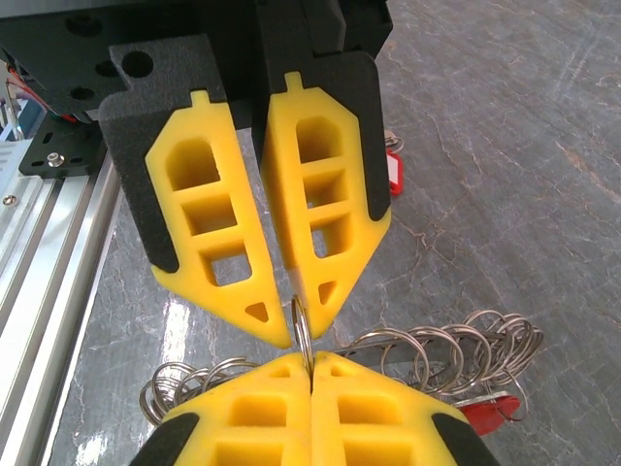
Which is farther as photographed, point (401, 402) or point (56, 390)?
point (56, 390)

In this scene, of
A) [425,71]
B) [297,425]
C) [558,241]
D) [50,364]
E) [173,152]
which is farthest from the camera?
[425,71]

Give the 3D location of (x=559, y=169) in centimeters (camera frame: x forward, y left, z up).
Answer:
(31.9, -20.8, 5.1)

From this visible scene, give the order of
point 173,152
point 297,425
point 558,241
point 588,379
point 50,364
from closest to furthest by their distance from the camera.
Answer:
1. point 297,425
2. point 173,152
3. point 588,379
4. point 50,364
5. point 558,241

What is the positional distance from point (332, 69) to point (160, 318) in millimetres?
223

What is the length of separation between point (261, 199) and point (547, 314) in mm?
226

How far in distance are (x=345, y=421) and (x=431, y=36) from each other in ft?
1.59

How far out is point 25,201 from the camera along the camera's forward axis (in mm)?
324

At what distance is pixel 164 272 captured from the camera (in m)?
0.09

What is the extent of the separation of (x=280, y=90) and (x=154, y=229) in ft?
0.14

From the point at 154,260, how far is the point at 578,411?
0.24 m

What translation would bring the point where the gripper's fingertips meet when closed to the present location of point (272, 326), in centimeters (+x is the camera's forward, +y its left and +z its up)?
(-0.1, 1.1, 1.2)

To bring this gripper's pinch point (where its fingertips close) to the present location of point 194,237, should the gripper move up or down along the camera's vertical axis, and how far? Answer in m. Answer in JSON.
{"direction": "up", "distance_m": 0.034}

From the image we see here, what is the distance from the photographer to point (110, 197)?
32.5 centimetres

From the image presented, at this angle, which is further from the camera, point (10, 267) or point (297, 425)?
point (10, 267)

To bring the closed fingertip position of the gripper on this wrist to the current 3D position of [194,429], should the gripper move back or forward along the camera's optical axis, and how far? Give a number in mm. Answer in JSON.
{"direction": "back", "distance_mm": 34}

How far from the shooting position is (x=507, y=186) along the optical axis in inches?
12.25

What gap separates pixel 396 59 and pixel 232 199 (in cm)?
40.4

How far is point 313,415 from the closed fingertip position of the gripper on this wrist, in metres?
0.03

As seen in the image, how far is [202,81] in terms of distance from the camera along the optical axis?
0.267ft

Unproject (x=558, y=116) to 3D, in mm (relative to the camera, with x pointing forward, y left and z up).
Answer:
(358, -233, 108)

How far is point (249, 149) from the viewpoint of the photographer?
1.171 feet

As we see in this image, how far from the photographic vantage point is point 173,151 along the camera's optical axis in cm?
8.1

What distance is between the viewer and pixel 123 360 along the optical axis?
0.790ft

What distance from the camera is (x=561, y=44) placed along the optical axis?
1.416 ft

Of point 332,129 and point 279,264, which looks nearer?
point 332,129

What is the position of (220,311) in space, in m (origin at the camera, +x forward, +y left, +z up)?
(0.089, 0.022, -0.019)
